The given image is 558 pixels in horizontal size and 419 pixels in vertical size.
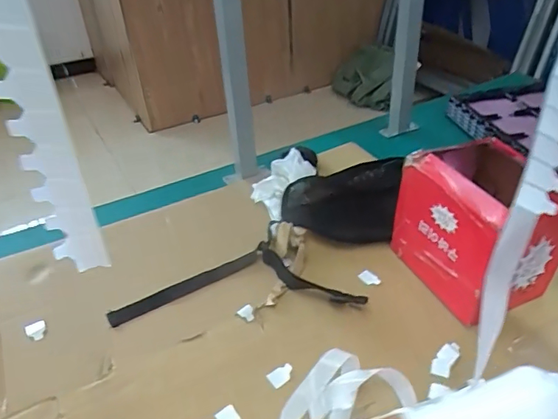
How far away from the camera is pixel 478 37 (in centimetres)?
226.1

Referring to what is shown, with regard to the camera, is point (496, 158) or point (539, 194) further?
point (496, 158)

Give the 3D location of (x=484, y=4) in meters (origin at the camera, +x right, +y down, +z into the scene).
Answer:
(0.905, -0.900, 2.056)

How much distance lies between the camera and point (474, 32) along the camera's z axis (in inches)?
89.01

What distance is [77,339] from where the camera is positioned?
52.6 cm

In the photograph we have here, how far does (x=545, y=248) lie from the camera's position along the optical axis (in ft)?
1.576

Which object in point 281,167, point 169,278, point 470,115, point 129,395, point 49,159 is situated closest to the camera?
point 49,159

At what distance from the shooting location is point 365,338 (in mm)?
591

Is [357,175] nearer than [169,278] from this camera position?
No

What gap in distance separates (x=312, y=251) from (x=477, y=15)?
200.9cm

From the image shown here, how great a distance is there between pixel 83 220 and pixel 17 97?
0.077 m

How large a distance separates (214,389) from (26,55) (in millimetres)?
370

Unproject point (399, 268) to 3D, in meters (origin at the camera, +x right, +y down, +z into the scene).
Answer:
(0.153, 0.074, 0.595)

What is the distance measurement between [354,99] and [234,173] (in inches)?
74.68

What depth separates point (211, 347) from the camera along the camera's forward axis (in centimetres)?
51.8

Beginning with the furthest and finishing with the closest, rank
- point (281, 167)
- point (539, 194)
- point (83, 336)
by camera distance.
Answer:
point (281, 167) > point (83, 336) > point (539, 194)

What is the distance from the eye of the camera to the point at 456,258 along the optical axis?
51.1 cm

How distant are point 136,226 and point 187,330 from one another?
20.3 cm

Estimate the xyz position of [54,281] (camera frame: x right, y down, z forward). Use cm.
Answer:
(-27.4, 8.8, 59.5)

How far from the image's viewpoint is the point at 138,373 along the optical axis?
1.611 feet

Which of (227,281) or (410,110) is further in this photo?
(410,110)

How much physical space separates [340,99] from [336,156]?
72.02 inches

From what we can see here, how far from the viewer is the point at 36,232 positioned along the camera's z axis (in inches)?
26.05
